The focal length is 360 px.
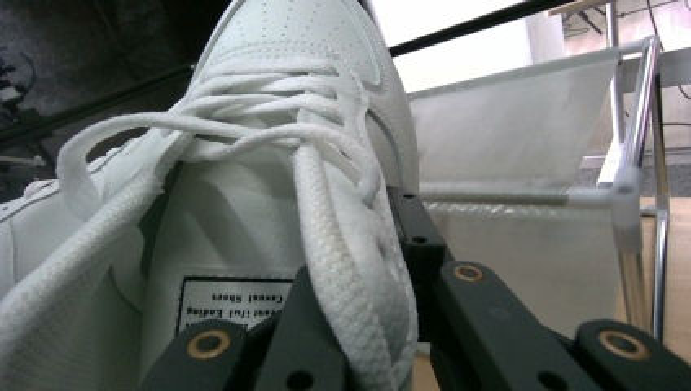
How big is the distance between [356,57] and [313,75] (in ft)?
0.14

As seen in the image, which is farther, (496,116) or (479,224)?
(479,224)

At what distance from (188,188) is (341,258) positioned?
72 mm

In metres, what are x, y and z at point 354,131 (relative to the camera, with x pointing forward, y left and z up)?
(0.097, -0.003, 0.017)

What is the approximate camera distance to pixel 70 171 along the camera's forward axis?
10.9cm

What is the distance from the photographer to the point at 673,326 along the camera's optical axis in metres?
0.29

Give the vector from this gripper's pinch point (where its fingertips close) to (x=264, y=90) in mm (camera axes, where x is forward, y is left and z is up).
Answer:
(2, 35, 40)

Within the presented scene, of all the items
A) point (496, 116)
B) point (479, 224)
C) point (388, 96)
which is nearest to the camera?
point (388, 96)

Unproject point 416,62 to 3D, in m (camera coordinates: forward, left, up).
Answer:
(1.798, -0.364, 0.673)

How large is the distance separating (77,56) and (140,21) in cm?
24.9

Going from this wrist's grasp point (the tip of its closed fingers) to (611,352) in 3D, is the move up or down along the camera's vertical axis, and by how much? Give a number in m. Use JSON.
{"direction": "down", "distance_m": 0.017}

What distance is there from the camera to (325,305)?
0.199 ft

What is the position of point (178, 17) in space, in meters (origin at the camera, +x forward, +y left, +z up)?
(1.357, 0.642, 0.687)

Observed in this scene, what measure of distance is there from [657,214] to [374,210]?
461 mm

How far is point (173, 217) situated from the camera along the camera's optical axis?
113 millimetres

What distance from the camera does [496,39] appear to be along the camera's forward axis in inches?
61.85

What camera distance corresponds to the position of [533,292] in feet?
1.22

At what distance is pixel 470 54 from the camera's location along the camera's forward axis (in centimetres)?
165.8

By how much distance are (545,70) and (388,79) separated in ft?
0.96

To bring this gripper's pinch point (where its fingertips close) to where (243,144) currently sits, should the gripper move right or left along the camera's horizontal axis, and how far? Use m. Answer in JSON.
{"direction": "left", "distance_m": 0.036}

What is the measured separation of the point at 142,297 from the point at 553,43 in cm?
220.2

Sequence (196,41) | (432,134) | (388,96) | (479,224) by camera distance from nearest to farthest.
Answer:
(388,96), (432,134), (479,224), (196,41)

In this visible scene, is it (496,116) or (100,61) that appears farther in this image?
(100,61)

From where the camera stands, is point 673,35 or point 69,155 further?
point 673,35

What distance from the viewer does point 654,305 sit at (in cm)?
31.1

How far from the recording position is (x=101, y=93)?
1.21 m

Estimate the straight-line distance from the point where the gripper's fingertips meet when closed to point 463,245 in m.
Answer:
0.40
